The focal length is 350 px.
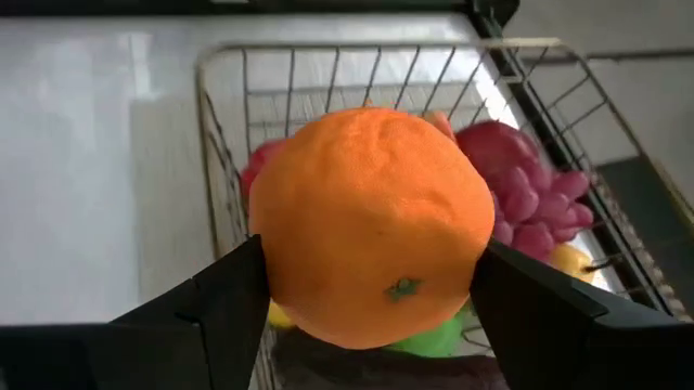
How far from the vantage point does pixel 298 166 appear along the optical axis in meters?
0.090

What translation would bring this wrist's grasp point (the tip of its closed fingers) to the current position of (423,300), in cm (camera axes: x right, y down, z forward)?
(1.1, 1.1, -1.5)

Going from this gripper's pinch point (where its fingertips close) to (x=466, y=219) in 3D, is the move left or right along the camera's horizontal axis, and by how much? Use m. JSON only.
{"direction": "right", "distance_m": 0.020}

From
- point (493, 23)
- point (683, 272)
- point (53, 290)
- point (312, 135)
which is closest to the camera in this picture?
point (312, 135)

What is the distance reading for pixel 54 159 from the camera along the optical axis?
0.270 meters

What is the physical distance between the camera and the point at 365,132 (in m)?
0.091

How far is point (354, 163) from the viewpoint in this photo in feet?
0.283

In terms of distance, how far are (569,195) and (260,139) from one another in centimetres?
24.4

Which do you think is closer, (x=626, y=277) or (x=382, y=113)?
(x=382, y=113)

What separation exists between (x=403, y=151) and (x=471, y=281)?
0.131 ft

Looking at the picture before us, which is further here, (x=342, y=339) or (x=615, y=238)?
(x=615, y=238)

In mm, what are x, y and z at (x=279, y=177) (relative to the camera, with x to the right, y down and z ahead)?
(-17, -4, 92)

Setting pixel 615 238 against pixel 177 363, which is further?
pixel 615 238

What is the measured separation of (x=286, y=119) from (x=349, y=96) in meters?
0.078

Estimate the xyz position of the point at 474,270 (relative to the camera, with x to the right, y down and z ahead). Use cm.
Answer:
(3.5, 2.1, 9.5)

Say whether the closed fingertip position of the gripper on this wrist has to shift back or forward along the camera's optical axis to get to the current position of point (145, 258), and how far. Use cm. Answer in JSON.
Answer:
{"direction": "forward", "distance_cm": 14.6}

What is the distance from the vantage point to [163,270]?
254 millimetres

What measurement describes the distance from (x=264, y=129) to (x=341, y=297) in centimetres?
26.0

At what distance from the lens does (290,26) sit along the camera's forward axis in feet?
1.267

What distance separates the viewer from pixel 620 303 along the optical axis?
0.208 feet

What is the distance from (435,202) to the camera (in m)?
0.085

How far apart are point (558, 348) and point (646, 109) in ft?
8.605

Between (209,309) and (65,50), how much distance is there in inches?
14.46

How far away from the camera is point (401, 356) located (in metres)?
0.181

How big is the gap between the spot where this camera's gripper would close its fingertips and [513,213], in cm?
13.6

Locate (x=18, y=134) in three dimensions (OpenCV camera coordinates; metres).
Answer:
(-0.253, -0.044, 0.271)

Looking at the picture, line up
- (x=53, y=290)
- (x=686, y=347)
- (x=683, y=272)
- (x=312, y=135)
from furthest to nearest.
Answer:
(x=683, y=272)
(x=53, y=290)
(x=312, y=135)
(x=686, y=347)
